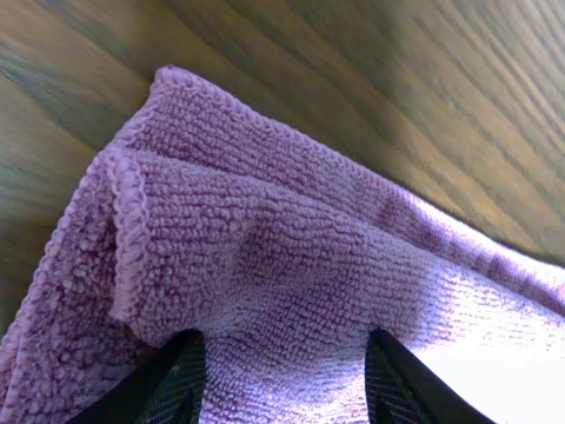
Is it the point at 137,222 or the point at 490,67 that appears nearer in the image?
the point at 137,222

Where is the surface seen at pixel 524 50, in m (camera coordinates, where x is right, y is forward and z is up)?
(0.092, 0.144, 0.062)

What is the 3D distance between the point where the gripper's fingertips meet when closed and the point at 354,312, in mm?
27

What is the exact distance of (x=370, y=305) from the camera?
11.1 centimetres

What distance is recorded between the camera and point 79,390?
7.6 cm

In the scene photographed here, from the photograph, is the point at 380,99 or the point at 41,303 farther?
the point at 380,99

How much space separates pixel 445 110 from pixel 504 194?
0.054m

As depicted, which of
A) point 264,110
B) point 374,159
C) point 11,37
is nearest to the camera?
point 11,37

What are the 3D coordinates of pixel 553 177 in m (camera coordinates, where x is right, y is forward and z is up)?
(0.125, 0.175, 0.016)

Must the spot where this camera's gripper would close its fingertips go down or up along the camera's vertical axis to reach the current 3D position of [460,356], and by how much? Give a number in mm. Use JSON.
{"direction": "down", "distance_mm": 20}

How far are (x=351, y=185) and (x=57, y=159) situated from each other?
0.244ft

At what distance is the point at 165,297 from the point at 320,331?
0.047m

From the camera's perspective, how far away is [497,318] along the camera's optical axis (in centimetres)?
14.9

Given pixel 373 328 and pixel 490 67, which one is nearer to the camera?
pixel 373 328

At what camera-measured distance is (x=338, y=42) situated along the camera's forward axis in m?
0.103

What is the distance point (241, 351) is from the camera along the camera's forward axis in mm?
98

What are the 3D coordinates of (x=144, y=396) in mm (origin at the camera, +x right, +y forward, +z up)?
(-23, 62, -30)

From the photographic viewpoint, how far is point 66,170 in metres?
0.077

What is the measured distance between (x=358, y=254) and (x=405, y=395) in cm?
4.5

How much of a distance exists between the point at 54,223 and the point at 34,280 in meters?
0.012

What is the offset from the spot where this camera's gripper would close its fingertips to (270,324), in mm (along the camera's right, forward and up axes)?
(-2, 4, 5)

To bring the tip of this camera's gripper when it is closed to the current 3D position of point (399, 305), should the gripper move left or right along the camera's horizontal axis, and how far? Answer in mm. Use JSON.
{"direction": "right", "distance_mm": 37}

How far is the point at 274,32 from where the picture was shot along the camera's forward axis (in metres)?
0.093

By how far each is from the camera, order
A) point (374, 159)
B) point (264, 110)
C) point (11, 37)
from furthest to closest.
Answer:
point (374, 159) > point (264, 110) > point (11, 37)

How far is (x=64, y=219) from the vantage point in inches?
2.97

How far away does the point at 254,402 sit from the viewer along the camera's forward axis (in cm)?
10.4

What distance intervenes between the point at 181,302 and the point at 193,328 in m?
0.010
